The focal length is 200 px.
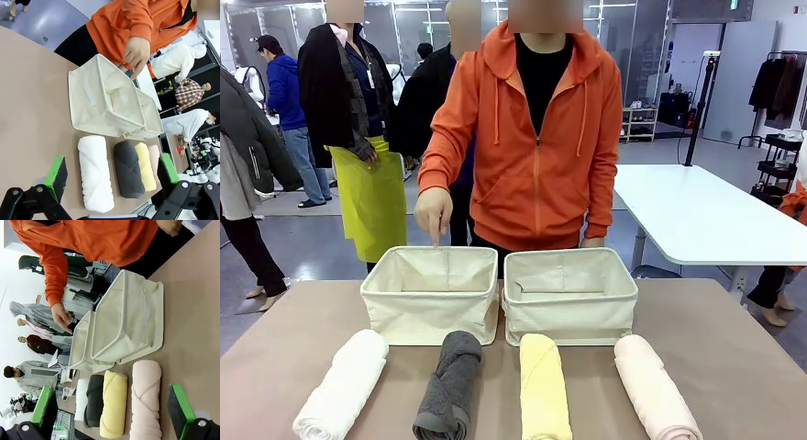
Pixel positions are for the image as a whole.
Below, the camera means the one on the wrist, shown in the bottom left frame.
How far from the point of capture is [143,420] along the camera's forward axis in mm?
437

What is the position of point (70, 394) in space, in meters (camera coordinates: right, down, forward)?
(-0.456, 0.737, 2.215)

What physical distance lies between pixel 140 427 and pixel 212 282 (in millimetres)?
372

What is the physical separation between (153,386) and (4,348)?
520.0 cm

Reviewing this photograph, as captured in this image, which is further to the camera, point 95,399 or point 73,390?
point 73,390

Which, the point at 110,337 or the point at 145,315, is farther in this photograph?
the point at 110,337

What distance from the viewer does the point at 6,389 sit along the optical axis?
4554 millimetres

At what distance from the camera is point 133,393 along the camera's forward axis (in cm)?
48.7

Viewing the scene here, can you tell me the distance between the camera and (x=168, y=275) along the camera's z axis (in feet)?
1.882

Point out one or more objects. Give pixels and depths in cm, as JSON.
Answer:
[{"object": "yellow towel", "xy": [114, 404], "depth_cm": 61.0}]

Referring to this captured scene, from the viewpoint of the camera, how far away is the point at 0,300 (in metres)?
4.819

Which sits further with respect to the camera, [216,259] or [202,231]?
[202,231]

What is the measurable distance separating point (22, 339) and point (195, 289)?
5.164 m

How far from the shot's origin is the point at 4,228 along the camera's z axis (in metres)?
2.949

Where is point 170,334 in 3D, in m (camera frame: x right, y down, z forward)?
(0.157, 0.012, 0.508)

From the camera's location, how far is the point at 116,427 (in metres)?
0.585

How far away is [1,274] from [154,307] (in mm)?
4785

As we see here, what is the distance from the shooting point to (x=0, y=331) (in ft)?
15.570
